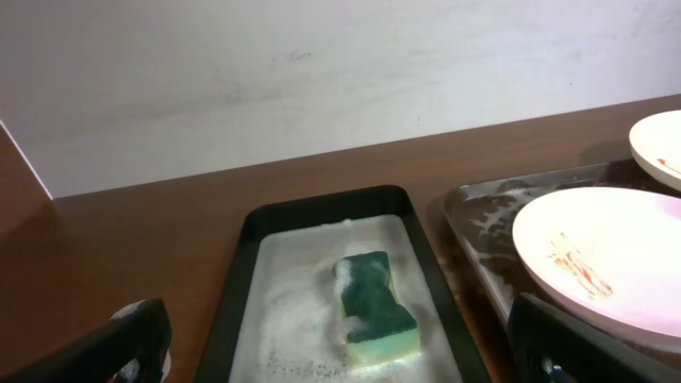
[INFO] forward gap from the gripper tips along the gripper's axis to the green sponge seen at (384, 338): 0.104 m
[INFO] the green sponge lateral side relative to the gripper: right
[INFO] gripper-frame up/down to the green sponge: down: 0.129 m
